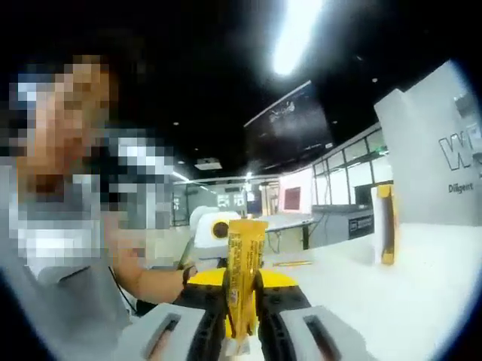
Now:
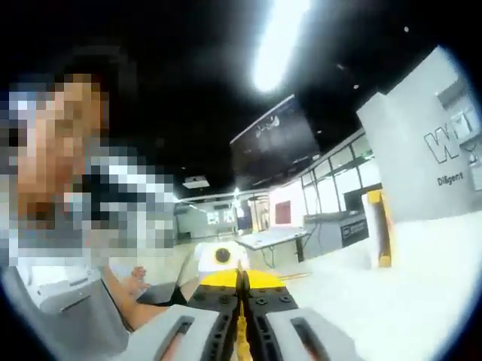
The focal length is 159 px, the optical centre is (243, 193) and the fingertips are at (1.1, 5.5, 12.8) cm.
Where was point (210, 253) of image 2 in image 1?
[208, 227]
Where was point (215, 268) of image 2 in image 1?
[212, 243]
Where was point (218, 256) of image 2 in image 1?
[216, 231]
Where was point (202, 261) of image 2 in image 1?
[198, 235]
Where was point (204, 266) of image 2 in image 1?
[200, 241]
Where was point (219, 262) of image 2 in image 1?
[216, 237]
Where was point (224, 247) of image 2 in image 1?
[223, 221]
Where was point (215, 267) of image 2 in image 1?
[211, 242]
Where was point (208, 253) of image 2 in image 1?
[205, 226]
